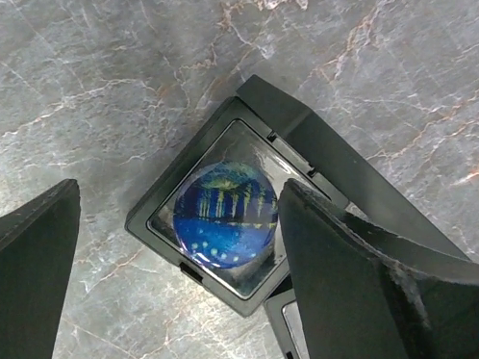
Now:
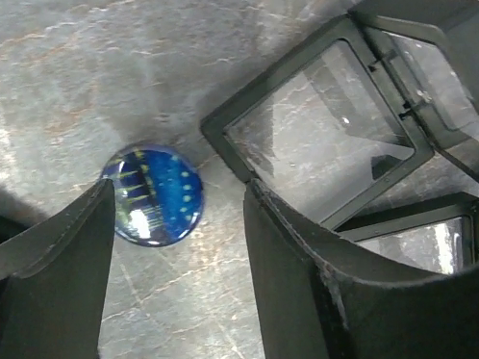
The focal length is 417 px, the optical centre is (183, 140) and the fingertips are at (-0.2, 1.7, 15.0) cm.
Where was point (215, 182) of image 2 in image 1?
[152, 268]
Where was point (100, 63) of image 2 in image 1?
[21, 180]
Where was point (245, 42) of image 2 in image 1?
[153, 137]
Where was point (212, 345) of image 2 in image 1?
out of view
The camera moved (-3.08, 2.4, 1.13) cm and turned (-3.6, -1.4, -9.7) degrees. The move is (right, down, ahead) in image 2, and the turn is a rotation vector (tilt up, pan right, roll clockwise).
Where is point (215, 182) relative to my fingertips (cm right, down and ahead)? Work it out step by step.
Match in image 1: (152, 268)
Lens distortion: small
Without the rotation = (152, 268) rotated by (3.6, 1.4, 9.7) degrees = (144, 234)
Disparity in x = 144 − 215 = -71 px
Pixels from centre = 144 − 183 = -39 px
Depth = (focal length × move right − pixels from centre × move ahead) / disparity = (417 × (-3.08) − (-39) × 1.13) / (-71) = (-1284.36 − (-44.07)) / (-71) = -1240.29 / (-71) = 17.5 cm
Right of the camera = (x − centre x) × depth / focal length = (215 − 183) × 17.5 / 417 = 1.3 cm
Down from the camera = (y − centre y) × depth / focal length = (182 − 140) × 17.5 / 417 = 1.8 cm
From the fingertips = (right, down, depth) − fingertips = (1.3, 1.8, 17.5) − (-0.2, 1.7, 15.0) = (1.5, 0.1, 2.5) cm
Between the fingers? no
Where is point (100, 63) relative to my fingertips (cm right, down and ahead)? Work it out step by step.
Match in image 1: (21, 180)
Lens distortion: small
Without the rotation = (21, 180) rotated by (3.6, 1.4, 9.7) degrees = (31, 127)
Disparity in x = 31 − 100 = -69 px
Pixels from centre = 31 − 183 = -152 px
Depth = (focal length × move right − pixels from centre × move ahead) / disparity = (417 × (-3.08) − (-152) × 1.13) / (-69) = (-1284.36 − (-171.76)) / (-69) = -1112.6 / (-69) = 16.1 cm
Right of the camera = (x − centre x) × depth / focal length = (100 − 183) × 16.1 / 417 = -3.2 cm
Down from the camera = (y − centre y) × depth / focal length = (63 − 140) × 16.1 / 417 = -3.0 cm
From the fingertips = (right, down, depth) − fingertips = (-3.2, -3.0, 16.1) − (-0.2, 1.7, 15.0) = (-3.0, -4.7, 1.1) cm
Between the fingers? no
